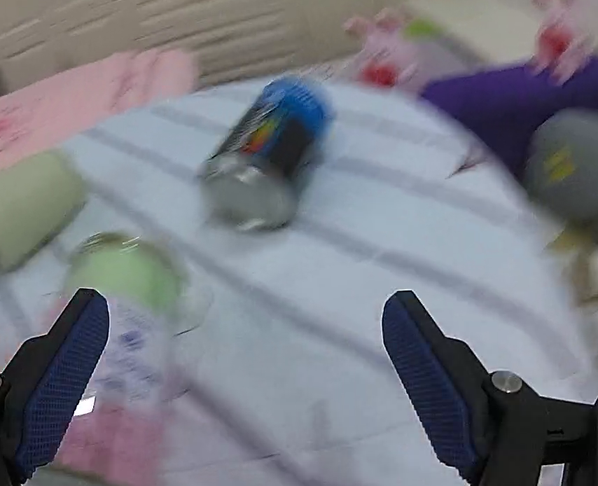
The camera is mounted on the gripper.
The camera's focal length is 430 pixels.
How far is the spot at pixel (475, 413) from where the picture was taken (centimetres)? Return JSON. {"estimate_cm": 7.4}
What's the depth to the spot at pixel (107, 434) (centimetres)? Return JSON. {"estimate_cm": 14.4}
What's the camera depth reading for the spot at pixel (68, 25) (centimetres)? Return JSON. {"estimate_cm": 167.6}
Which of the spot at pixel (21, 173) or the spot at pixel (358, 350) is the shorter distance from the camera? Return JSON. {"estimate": "spot at pixel (358, 350)"}
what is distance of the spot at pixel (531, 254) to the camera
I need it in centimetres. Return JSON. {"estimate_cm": 23.5}
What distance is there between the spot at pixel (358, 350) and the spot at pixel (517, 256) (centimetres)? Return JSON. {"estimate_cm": 11.1}
